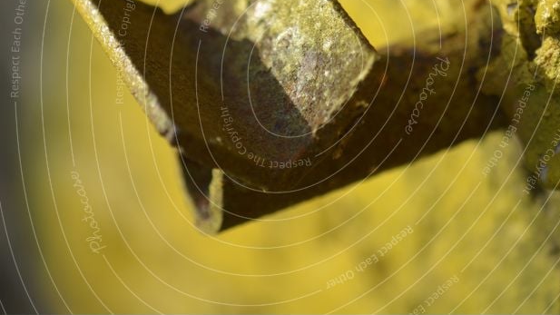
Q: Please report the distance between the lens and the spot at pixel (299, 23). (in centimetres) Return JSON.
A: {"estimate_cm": 21.0}
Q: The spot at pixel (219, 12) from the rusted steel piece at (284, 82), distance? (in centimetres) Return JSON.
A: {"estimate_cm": 2.7}
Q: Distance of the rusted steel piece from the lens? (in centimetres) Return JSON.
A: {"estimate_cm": 20.7}
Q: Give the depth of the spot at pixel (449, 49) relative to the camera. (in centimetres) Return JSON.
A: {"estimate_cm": 22.3}
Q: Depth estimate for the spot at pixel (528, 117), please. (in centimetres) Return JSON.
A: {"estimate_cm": 23.6}
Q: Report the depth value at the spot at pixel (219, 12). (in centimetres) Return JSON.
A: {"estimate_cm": 22.4}
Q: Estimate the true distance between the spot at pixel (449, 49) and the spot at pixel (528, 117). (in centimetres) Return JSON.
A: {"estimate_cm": 2.8}
